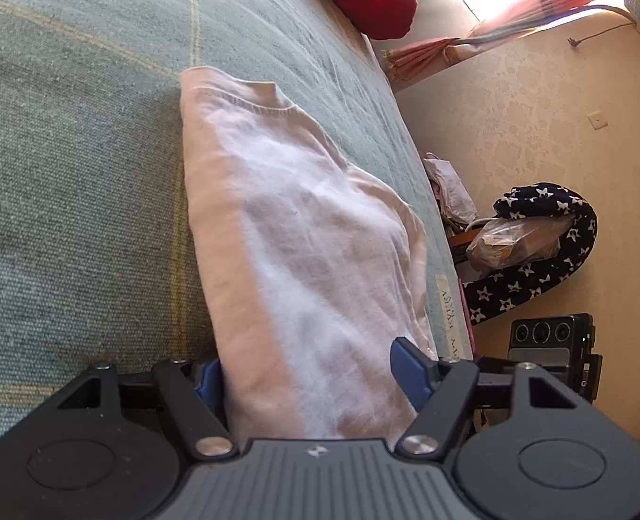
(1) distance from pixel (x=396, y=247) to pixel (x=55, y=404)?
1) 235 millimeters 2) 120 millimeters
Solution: 1
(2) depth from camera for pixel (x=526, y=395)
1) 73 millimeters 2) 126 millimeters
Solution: 1
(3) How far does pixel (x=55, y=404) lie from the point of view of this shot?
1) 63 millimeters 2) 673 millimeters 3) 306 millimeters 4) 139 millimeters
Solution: 1
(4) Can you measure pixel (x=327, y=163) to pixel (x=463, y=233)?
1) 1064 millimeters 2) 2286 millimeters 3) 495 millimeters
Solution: 1
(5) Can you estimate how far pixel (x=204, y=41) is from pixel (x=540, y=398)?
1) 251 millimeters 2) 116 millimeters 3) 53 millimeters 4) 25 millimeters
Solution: 1
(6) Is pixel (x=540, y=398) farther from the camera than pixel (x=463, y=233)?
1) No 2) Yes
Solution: 1
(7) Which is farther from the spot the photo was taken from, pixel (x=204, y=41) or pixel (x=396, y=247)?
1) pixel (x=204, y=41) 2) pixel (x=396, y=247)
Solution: 2
